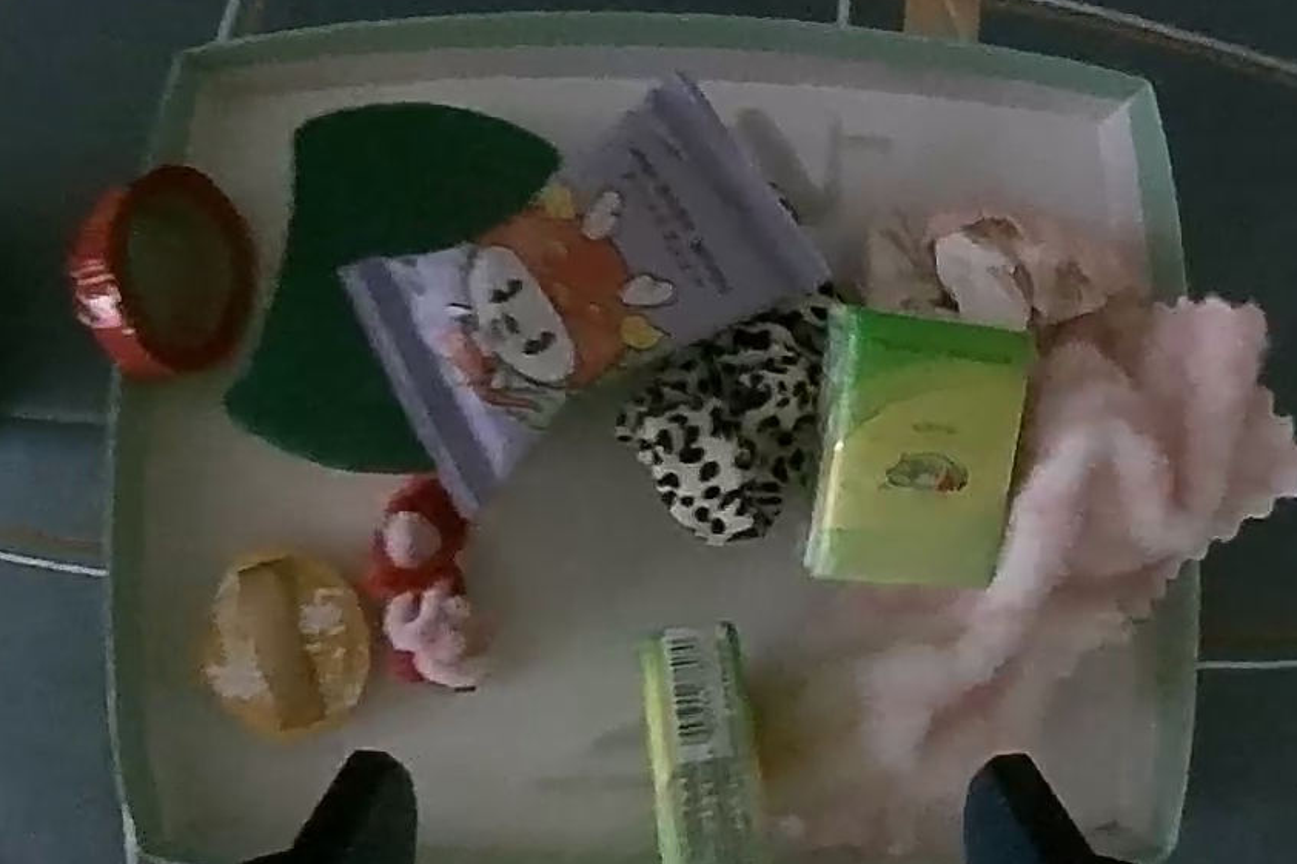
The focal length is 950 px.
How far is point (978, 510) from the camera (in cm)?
21.8
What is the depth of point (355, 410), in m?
0.226
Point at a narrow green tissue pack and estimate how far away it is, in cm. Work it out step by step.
Position in the image: (707, 776)
Edges: (651, 785), (760, 770)
Size in pixels = sqrt((760 - 651)^2 + (785 - 770)^2) = 110 px
Physical size: about 2.3 cm
Depth = focal length * physical size / size in pixels = 950 * 2.3 / 110 = 19.9 cm
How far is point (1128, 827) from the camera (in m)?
0.254
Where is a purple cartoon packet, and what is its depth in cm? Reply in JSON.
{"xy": [573, 291], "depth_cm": 20.4}
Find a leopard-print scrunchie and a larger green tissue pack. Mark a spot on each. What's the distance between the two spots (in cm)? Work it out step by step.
Leopard-print scrunchie: pixel (727, 438), depth: about 21.6 cm
Larger green tissue pack: pixel (920, 445), depth: about 21.3 cm
Difference in the image plane: about 4.4 cm
Depth difference = 21.6 - 21.3 = 0.3 cm
Total distance = sqrt(difference in the image plane^2 + depth difference^2) = sqrt(4.4^2 + 0.3^2) = 4.4 cm
